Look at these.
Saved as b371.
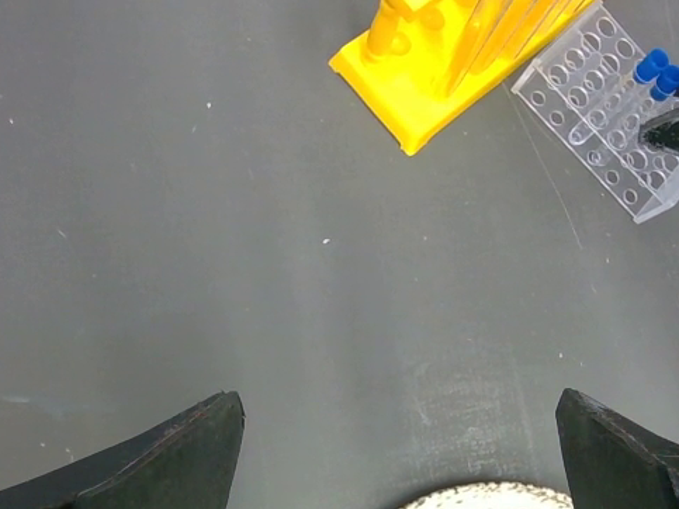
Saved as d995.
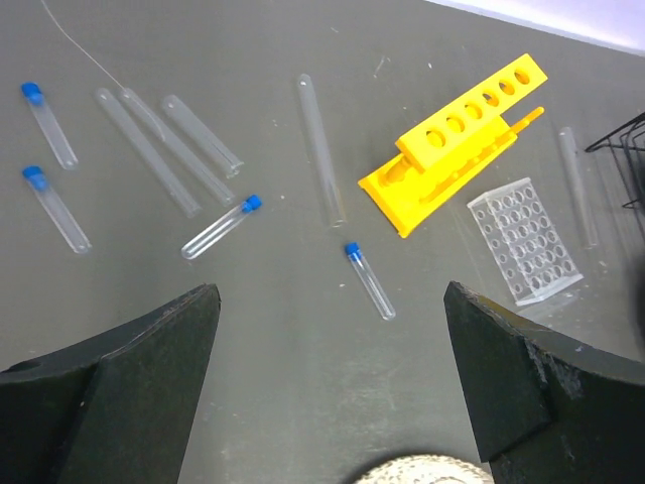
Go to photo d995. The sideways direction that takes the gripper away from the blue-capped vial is right.
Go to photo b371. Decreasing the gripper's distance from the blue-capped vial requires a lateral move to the right.
